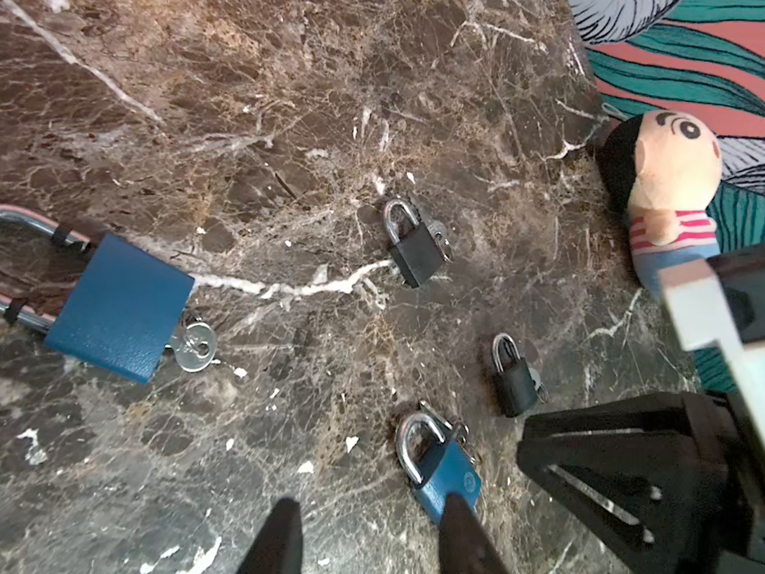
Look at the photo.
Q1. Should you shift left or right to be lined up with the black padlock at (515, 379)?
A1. right

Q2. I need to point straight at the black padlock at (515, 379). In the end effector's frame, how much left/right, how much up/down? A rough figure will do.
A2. right: 11 cm, down: 13 cm

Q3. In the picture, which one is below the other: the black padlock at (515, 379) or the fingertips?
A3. the fingertips

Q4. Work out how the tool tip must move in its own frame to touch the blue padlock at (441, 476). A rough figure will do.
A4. right: 4 cm, down: 13 cm, forward: 12 cm

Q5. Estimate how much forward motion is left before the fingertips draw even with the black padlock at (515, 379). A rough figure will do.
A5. 19 cm

